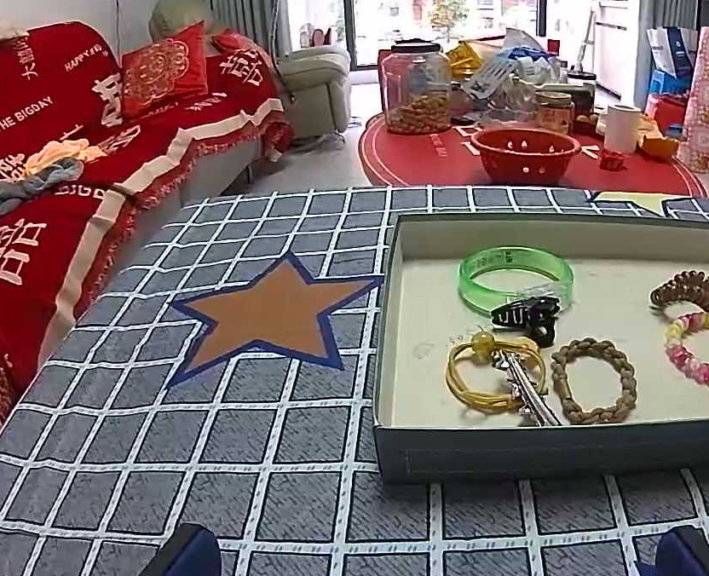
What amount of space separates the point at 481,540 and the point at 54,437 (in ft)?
0.824

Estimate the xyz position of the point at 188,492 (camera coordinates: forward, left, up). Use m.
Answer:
(0.227, 0.081, -0.093)

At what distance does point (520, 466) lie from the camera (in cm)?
20.4

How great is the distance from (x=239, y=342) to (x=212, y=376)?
0.033 m

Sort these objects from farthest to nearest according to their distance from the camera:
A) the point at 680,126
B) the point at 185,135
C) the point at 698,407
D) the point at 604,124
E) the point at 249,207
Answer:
1. the point at 680,126
2. the point at 185,135
3. the point at 604,124
4. the point at 249,207
5. the point at 698,407

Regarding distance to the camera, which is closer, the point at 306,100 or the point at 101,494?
the point at 101,494

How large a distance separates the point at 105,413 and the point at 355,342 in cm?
16.0

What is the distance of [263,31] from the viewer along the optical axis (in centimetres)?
312.4

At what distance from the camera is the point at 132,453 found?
0.255 meters

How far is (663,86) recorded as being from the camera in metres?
2.634

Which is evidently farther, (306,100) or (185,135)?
(306,100)

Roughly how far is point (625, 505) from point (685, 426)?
4.3cm

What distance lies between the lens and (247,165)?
2.183 metres

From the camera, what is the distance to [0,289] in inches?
31.58

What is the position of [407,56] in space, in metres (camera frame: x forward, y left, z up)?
(1.303, -0.119, 0.620)

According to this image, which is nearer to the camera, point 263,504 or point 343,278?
point 263,504

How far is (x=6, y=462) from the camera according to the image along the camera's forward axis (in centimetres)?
25.8

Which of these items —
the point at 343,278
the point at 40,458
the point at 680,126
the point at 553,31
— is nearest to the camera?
the point at 40,458

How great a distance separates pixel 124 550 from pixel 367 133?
1.147 metres

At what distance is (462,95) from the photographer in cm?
127.5

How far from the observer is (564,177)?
34.63 inches

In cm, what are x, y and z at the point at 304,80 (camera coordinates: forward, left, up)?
(239.2, 26.3, 99.9)

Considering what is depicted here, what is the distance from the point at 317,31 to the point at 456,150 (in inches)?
143.92
